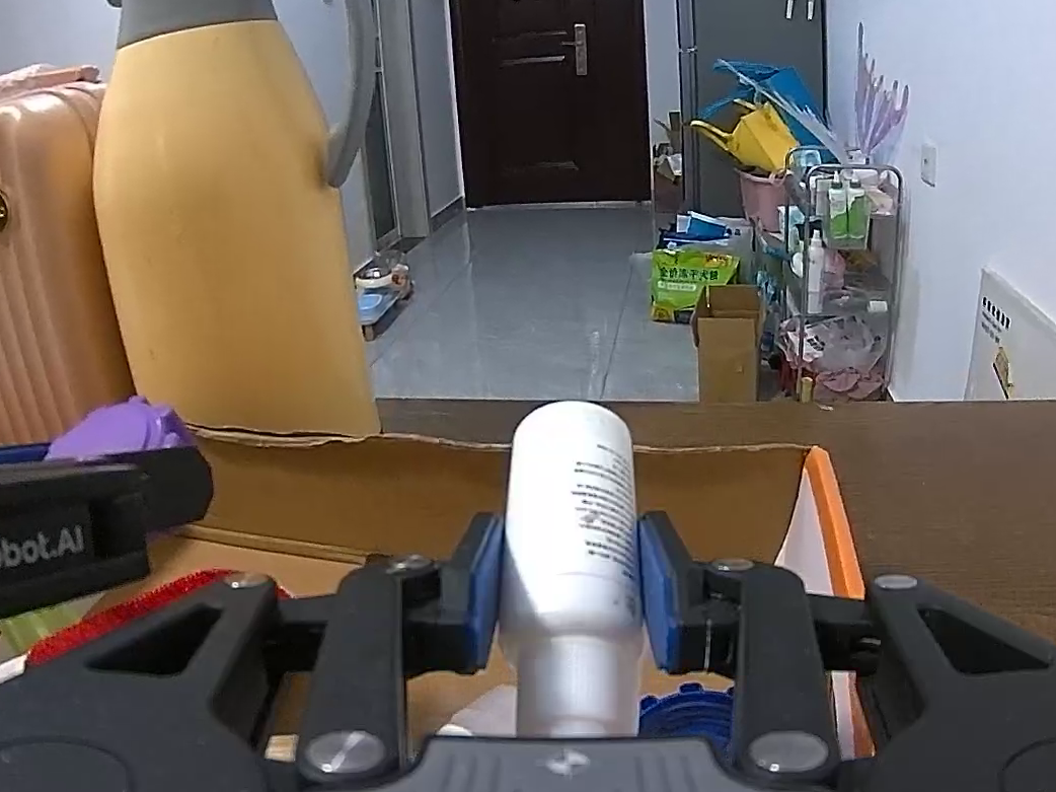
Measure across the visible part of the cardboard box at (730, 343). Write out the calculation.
Actual size ≈ 17.0 cm
Edges: (695, 343), (759, 343)
Size in the image = 759 - 695 = 64 px
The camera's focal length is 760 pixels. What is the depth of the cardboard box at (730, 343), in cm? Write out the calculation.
Distance from the camera = focal length × actual size / size in the image = 760 × 17.0 / 64 = 201.9 cm
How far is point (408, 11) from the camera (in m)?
3.663
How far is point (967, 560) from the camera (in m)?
0.299
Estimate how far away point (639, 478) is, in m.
0.285
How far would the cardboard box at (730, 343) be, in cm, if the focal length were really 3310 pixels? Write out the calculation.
Distance from the camera = focal length × actual size / size in the image = 3310 × 17.0 / 64 = 879.2 cm
